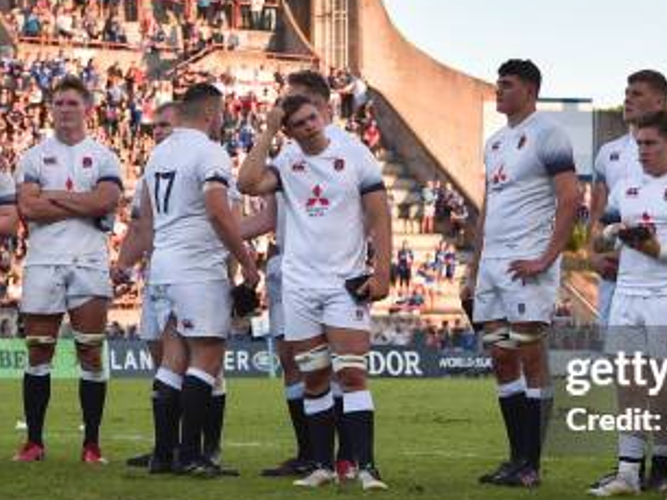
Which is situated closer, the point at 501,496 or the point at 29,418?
the point at 501,496

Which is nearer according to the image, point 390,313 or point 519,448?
point 519,448

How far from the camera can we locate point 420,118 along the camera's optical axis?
6399cm

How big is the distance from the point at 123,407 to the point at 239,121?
2673 centimetres

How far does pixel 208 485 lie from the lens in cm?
1312

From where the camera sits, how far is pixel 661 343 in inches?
502

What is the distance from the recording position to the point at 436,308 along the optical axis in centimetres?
5063

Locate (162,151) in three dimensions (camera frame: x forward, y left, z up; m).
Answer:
(14.18, 1.14, 0.66)

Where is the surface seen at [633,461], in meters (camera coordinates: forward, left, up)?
(12.78, -1.83, -1.30)

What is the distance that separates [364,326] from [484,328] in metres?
1.32

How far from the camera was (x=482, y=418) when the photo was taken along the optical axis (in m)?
24.8

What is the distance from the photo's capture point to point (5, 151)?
4626 cm

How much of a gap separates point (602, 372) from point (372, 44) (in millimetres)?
52030

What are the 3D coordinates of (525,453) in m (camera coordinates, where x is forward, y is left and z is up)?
(13.61, -1.25, -1.32)

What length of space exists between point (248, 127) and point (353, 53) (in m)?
12.3

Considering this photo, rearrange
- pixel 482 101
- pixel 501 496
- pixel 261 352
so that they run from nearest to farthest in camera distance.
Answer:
pixel 501 496, pixel 261 352, pixel 482 101

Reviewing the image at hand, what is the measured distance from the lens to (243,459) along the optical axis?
53.8 ft

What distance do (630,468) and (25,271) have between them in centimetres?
496

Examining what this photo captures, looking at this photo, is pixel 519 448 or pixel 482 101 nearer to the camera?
pixel 519 448

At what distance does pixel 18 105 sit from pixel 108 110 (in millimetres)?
2750

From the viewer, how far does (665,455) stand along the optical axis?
1327cm

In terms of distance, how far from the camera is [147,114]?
2007 inches

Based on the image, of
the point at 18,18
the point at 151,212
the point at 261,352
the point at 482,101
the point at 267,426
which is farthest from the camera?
the point at 482,101
